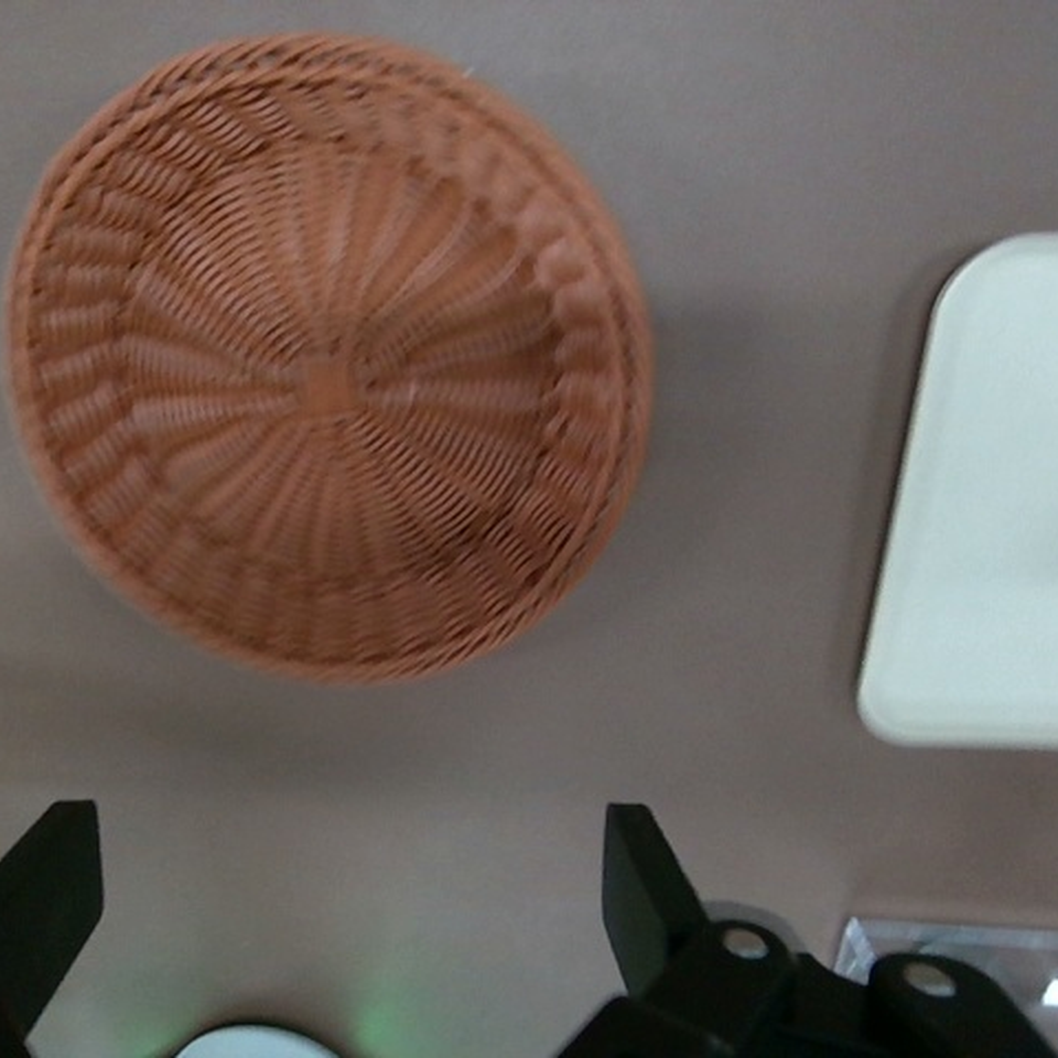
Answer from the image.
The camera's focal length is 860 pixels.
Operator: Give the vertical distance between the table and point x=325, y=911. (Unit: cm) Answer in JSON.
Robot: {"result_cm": 0}
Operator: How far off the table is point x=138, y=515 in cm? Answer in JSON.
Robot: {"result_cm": 3}
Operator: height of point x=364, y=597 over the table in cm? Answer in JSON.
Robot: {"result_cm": 2}
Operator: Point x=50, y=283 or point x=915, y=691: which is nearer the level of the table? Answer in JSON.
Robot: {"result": "point x=915, y=691"}
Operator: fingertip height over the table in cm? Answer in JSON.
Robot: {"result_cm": 30}
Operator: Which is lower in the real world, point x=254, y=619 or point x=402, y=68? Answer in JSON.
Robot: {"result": "point x=254, y=619"}
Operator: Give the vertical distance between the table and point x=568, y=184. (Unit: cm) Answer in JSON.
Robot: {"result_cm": 6}
